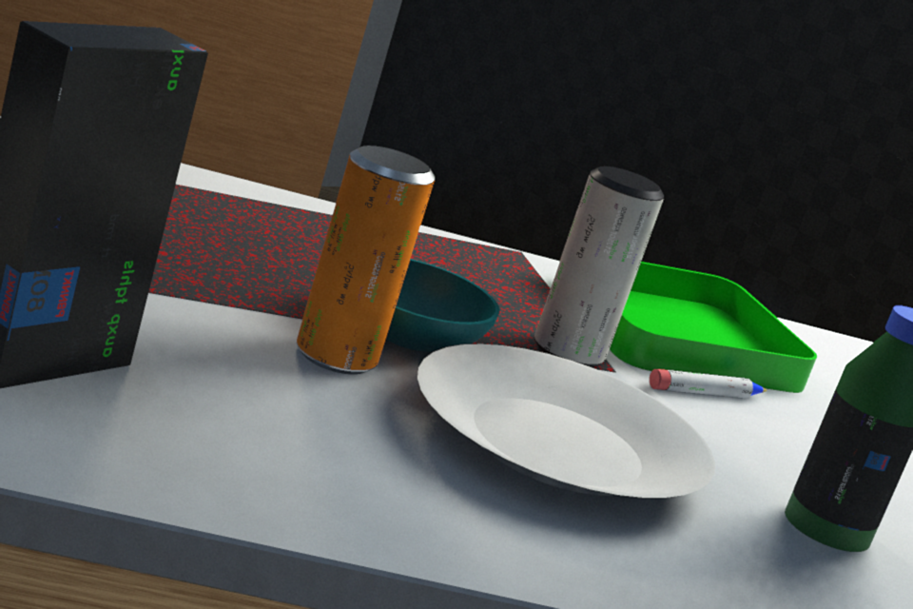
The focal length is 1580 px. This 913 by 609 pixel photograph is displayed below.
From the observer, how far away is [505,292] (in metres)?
1.20

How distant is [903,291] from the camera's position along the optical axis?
10.663 ft

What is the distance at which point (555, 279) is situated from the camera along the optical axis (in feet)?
3.60

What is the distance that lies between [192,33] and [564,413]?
1619 mm

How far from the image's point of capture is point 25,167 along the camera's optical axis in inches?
30.93

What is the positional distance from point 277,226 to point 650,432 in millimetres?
348

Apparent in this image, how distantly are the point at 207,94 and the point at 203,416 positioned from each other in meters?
1.71

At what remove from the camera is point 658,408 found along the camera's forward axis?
102.1 centimetres

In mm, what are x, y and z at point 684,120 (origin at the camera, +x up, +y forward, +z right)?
(425, 3639, 526)

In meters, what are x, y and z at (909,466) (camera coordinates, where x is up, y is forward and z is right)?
(-0.115, 1.118, 0.321)

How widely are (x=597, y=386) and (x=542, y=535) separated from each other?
0.20 meters

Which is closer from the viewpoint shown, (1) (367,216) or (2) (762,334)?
(1) (367,216)

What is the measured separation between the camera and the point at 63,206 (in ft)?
2.62

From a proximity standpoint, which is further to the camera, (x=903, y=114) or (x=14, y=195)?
(x=903, y=114)

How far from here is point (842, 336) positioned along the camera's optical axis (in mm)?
1366

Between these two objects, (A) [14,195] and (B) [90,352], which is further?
(B) [90,352]

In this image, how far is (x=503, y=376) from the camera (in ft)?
3.33
